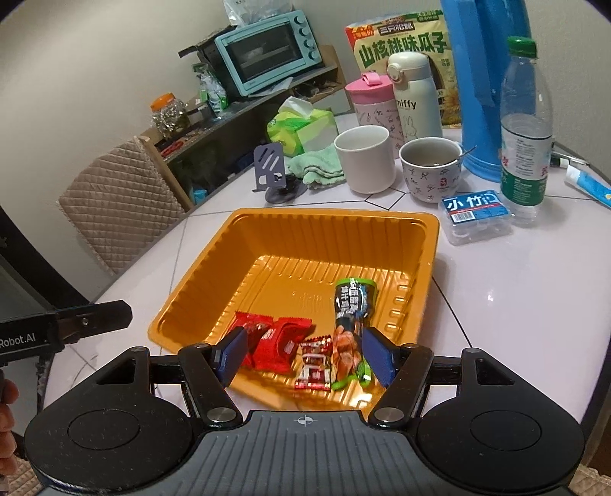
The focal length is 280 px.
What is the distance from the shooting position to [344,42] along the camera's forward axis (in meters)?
0.969

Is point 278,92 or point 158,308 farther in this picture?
point 278,92

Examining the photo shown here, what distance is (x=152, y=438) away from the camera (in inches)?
1.74

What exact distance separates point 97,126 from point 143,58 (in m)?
0.371

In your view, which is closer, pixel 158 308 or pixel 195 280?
pixel 195 280

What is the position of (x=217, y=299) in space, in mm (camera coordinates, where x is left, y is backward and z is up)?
(113, -358, -47)

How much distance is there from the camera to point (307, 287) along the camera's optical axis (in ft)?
1.133

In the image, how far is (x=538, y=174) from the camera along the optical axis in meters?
0.224

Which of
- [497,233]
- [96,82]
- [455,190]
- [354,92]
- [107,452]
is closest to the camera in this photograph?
[107,452]

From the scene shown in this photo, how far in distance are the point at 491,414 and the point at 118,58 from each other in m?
1.492

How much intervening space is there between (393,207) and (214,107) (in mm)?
1059

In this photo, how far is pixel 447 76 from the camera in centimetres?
40.4

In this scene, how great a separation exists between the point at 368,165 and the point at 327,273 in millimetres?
164

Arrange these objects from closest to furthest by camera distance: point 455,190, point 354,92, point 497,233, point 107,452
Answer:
point 107,452, point 497,233, point 455,190, point 354,92

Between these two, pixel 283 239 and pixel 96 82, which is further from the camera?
pixel 96 82

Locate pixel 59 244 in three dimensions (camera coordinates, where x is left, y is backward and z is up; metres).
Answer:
(1.203, -1.011, 0.095)

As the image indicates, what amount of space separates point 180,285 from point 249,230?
0.125 meters

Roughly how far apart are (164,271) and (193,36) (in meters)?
1.218

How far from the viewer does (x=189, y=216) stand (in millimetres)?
596

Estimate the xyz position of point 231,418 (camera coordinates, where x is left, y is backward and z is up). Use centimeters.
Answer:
(1.6, -5.6, -3.5)

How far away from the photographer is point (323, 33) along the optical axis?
985mm

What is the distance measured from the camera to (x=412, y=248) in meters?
0.284

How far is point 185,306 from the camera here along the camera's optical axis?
32.3cm
